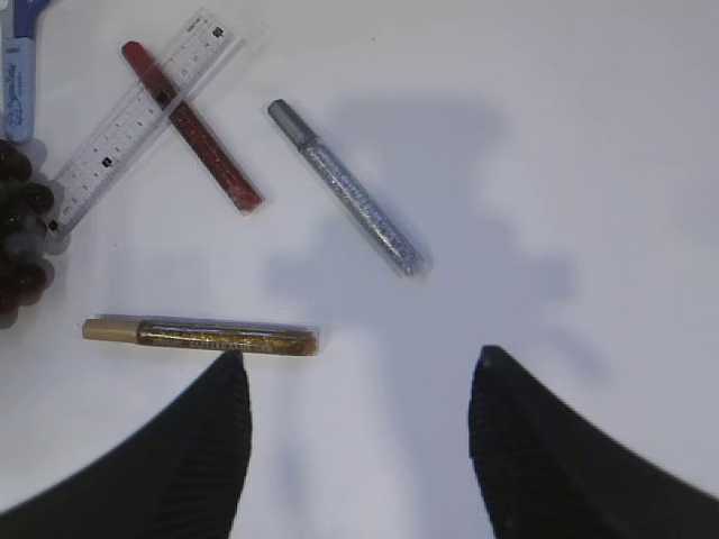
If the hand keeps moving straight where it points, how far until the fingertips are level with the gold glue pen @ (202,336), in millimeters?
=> Looks like 156 millimeters.
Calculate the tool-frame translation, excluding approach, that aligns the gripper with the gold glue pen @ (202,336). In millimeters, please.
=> Go 81 millimeters left and 94 millimeters down.
